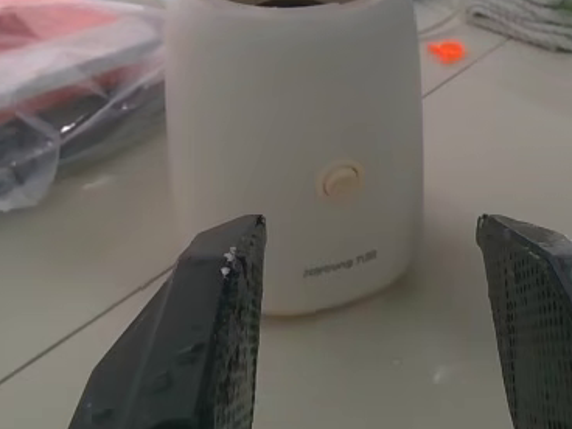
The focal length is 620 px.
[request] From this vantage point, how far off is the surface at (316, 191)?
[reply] 27.0 cm.
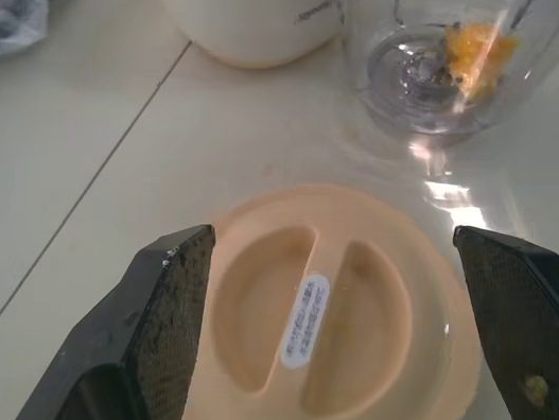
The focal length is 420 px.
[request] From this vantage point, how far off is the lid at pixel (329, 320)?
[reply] 17.9 cm.
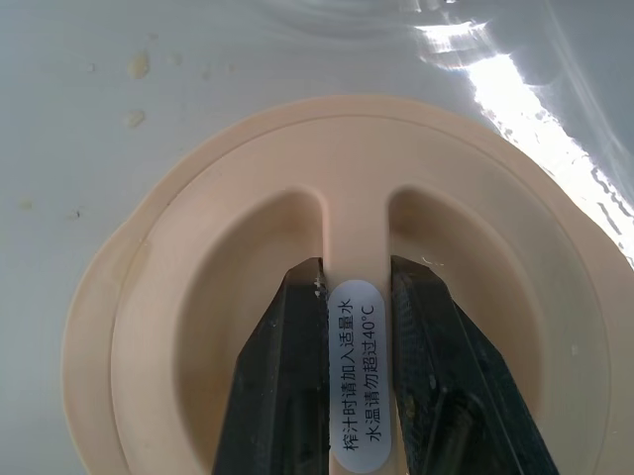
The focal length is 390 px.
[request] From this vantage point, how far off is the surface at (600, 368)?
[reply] 9.0 cm.
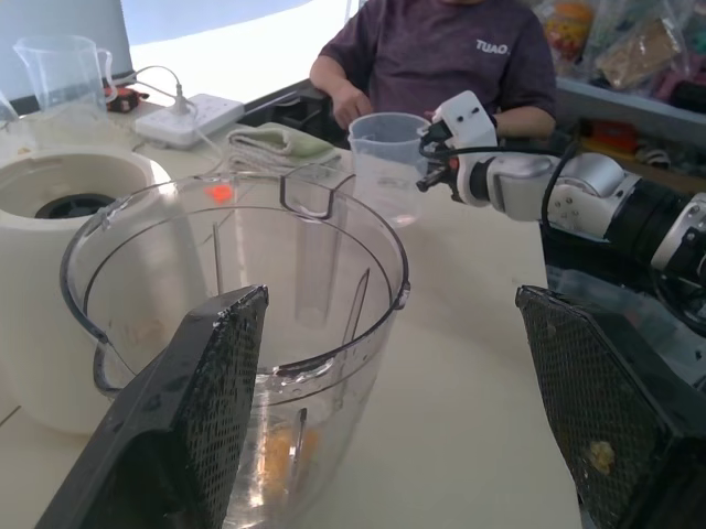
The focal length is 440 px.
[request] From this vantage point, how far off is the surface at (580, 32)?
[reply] 127.2 cm.
